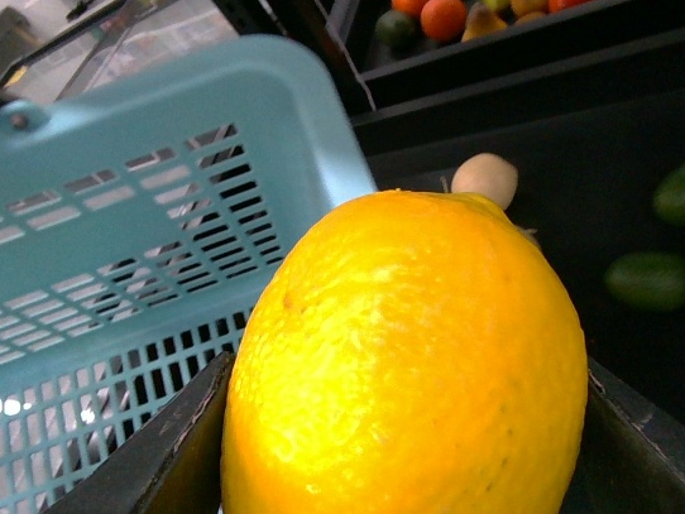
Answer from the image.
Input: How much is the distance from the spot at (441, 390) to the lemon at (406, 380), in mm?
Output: 5 millimetres
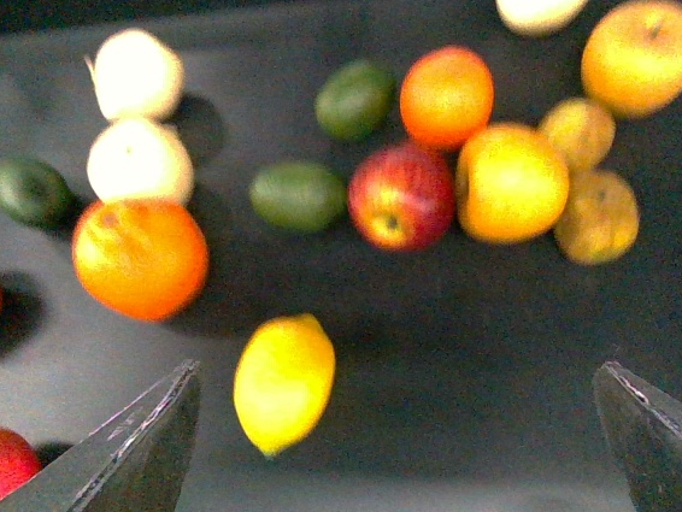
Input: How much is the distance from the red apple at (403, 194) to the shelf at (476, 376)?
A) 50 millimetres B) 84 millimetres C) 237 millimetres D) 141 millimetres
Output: D)
